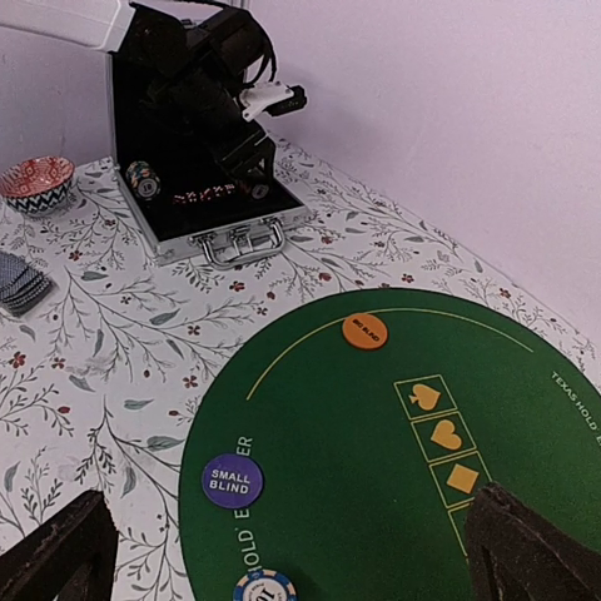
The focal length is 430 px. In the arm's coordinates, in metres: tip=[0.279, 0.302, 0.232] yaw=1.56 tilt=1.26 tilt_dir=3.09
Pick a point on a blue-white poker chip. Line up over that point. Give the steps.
Blue-white poker chip: at (262, 585)
Where the gripper would land: below the picture
Gap right in the picture ≈ 0.005 m
Gap up in the picture ≈ 0.011 m
Picture right, in the arm's axes = (cos(yaw), sin(yaw)) = (cos(1.56), sin(1.56)) = (0.011, 1.000)
Picture up, in the arm's axes = (-sin(yaw), cos(yaw)) = (-1.000, 0.011)
Move = gap right * picture right + gap up * picture up = 0.005 * (0.011, 1.000) + 0.011 * (-1.000, 0.011) = (-0.011, 0.005) m
Goal = tip + move = (0.279, 0.302) + (-0.011, 0.005) = (0.268, 0.307) m
Distance to move = sqrt((-0.011)^2 + 0.005^2) = 0.012 m
Lined up to begin with (within 0.02 m)? 0.012 < 0.02, so yes
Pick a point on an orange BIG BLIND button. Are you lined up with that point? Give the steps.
Orange BIG BLIND button: at (364, 331)
Where the gripper would land: below the picture
Gap right in the picture ≈ 0.110 m
Gap up in the picture ≈ 0.266 m
Picture right, in the arm's axes = (cos(yaw), sin(yaw)) = (cos(1.56), sin(1.56)) = (0.011, 1.000)
Picture up, in the arm's axes = (-sin(yaw), cos(yaw)) = (-1.000, 0.011)
Move = gap right * picture right + gap up * picture up = 0.110 * (0.011, 1.000) + 0.266 * (-1.000, 0.011) = (-0.265, 0.113) m
Goal = tip + move = (0.279, 0.302) + (-0.265, 0.113) = (0.014, 0.415) m
Distance to move = sqrt((-0.265)^2 + 0.113^2) = 0.288 m
Lined up (within 0.02 m)? 0.288 >= 0.02, so no
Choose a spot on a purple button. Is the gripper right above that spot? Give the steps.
Purple button: at (231, 476)
Where the gripper would land: below the picture
Gap right in the picture ≈ -0.018 m
Gap up in the picture ≈ 0.101 m
Picture right, in the arm's axes = (cos(yaw), sin(yaw)) = (cos(1.56), sin(1.56)) = (0.011, 1.000)
Picture up, in the arm's axes = (-sin(yaw), cos(yaw)) = (-1.000, 0.011)
Move = gap right * picture right + gap up * picture up = -0.018 * (0.011, 1.000) + 0.101 * (-1.000, 0.011) = (-0.101, -0.017) m
Goal = tip + move = (0.279, 0.302) + (-0.101, -0.017) = (0.178, 0.285) m
Distance to move = sqrt((-0.101)^2 + (-0.017)^2) = 0.102 m
Lined up (within 0.02 m)? 0.102 >= 0.02, so no
